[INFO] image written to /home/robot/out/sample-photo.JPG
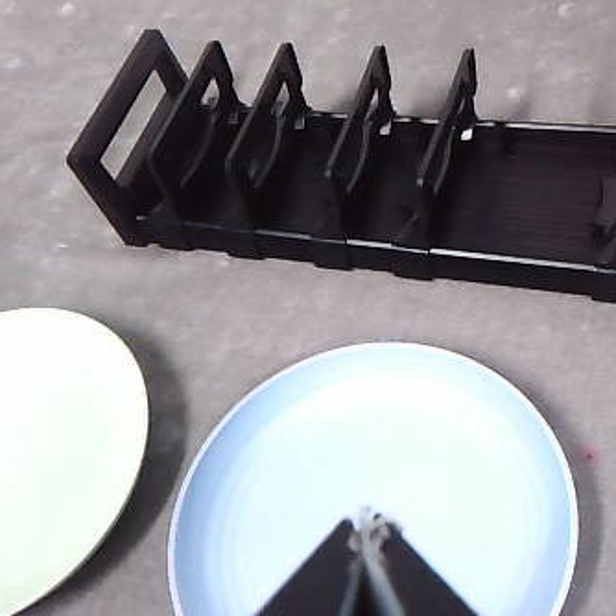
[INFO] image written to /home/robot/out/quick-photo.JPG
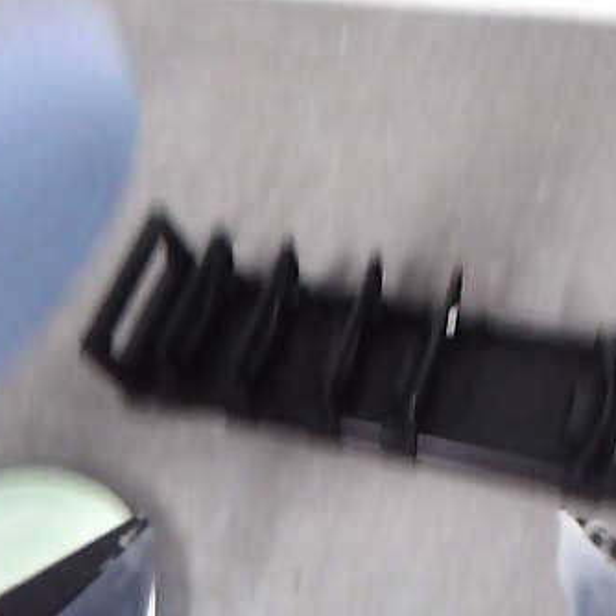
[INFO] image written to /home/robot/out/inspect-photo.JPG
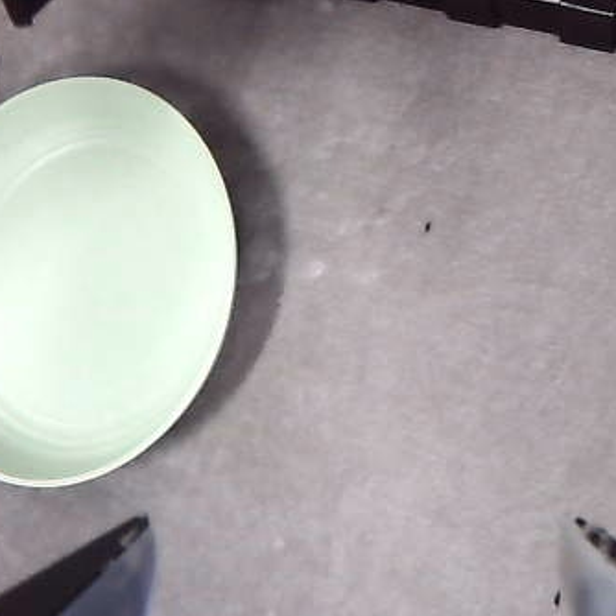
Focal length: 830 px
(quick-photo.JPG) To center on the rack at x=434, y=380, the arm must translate right.
